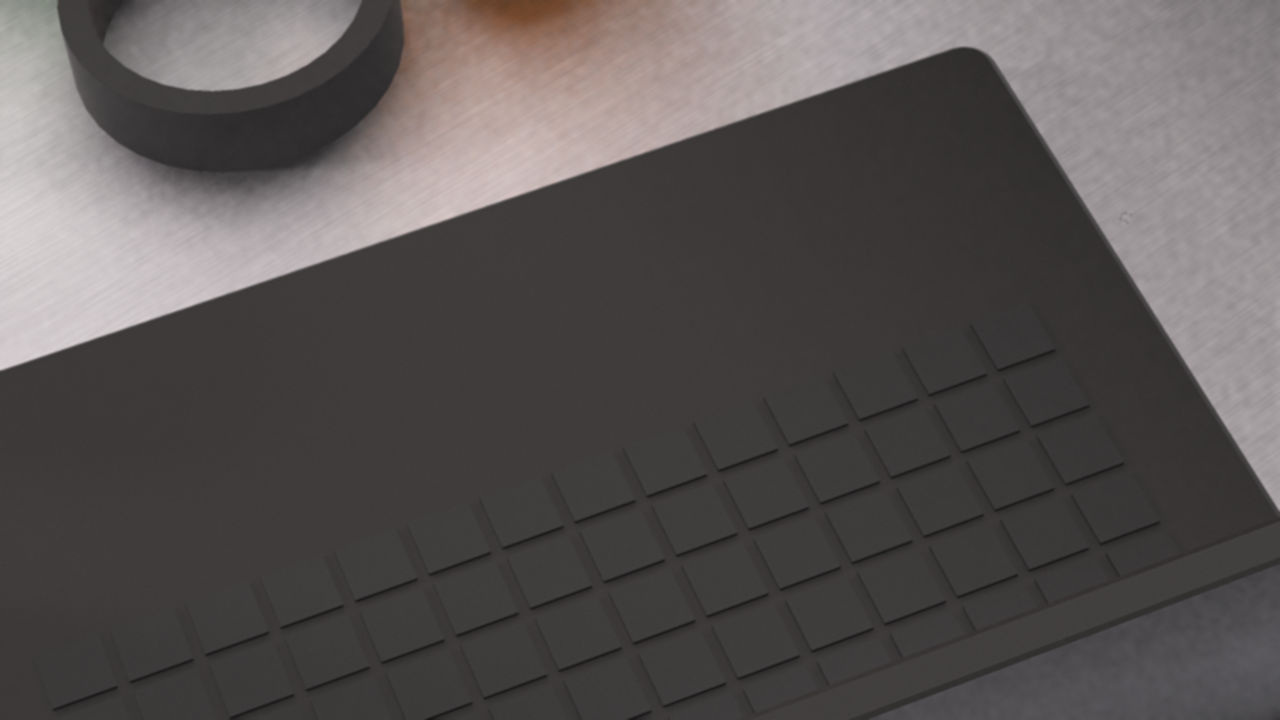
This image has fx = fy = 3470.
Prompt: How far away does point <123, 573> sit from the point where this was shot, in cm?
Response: 84.5

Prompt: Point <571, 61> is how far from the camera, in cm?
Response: 95.5

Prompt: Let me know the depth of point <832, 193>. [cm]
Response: 90.7

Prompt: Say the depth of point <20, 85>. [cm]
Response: 95.8

